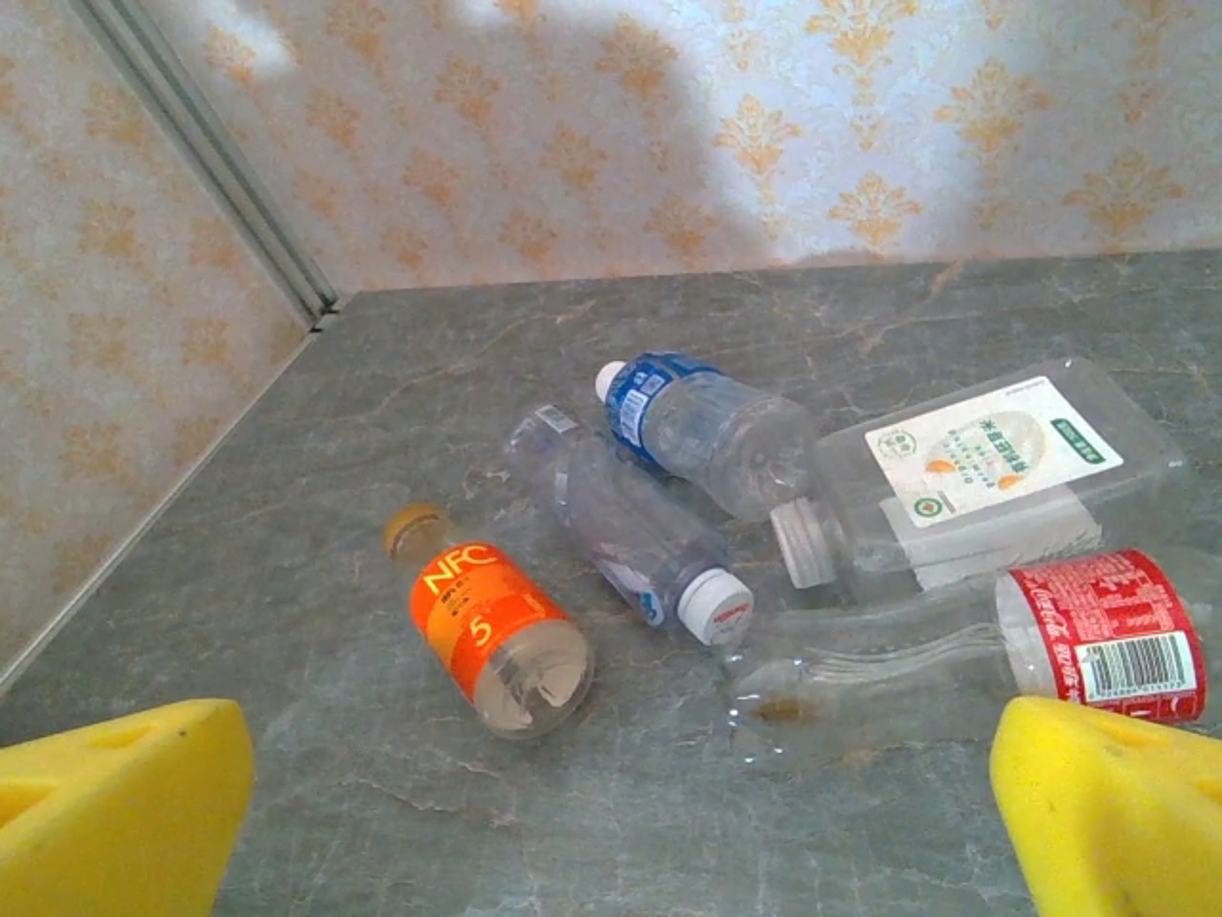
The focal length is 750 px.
Operator: If the red-label bottle @ 1098,640 and the blue-label bottle @ 697,409 were accidentally swapped, on which side of the red-label bottle @ 1098,640 would the blue-label bottle @ 697,409 then be, left or right?
Robot: Right
Operator: A robot computes the horizontal offset from the flat bottle @ 974,469 to the orange bottle @ 480,619 in image pixels, with x increasing rightward. Is that offset negative or positive?
Robot: Negative
Operator: Would light from a torch held at the red-label bottle @ 1098,640 have to travel right or left across the picture to reach the blue-label bottle @ 697,409?
Robot: Left
Operator: Starting a slow downward pan at the top of the picture, which would a viewer see before the other: the red-label bottle @ 1098,640 or the blue-label bottle @ 697,409?
Robot: The blue-label bottle
Operator: Measuring horizontal pixel position from the image's left edge, is the flat bottle @ 974,469 farther from that edge than the orange bottle @ 480,619?
Robot: Yes
Operator: Scanning this photo from top to bottom, which do you reach first, the red-label bottle @ 1098,640 or the flat bottle @ 974,469?
Robot: The flat bottle
